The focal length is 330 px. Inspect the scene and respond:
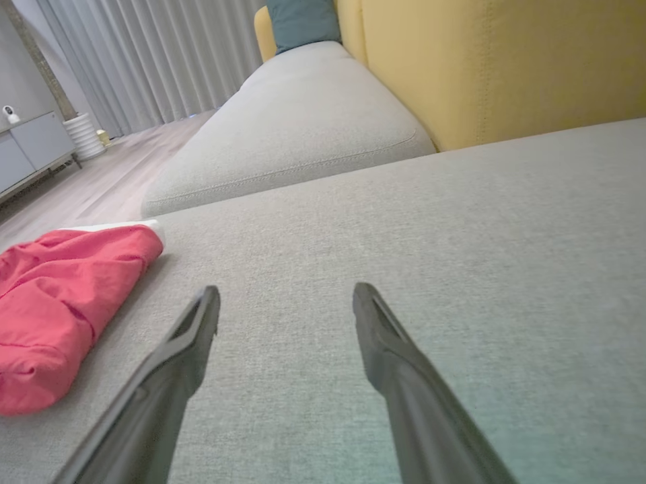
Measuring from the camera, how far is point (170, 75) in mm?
3293

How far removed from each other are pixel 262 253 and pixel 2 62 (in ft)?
11.75

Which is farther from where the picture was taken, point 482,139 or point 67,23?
point 67,23

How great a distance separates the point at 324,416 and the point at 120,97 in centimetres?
417.2

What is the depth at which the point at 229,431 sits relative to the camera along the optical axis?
146mm

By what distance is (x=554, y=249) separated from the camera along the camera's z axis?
0.21 m

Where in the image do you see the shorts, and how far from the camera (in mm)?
(32,316), 192 mm

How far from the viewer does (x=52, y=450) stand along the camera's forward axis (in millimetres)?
151

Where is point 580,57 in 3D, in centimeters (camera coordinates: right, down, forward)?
(30.2, -21.7, 43.1)

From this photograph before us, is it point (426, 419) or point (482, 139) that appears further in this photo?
point (482, 139)

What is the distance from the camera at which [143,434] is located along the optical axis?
5.4 centimetres

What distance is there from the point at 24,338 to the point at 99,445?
0.20 metres

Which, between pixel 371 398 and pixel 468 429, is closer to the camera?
pixel 468 429

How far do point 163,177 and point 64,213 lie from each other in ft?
5.34

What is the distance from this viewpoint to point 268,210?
33.2 centimetres

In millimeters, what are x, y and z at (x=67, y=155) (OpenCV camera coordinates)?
(-2111, -730, 2547)

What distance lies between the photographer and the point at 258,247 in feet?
0.88

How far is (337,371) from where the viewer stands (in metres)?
0.16
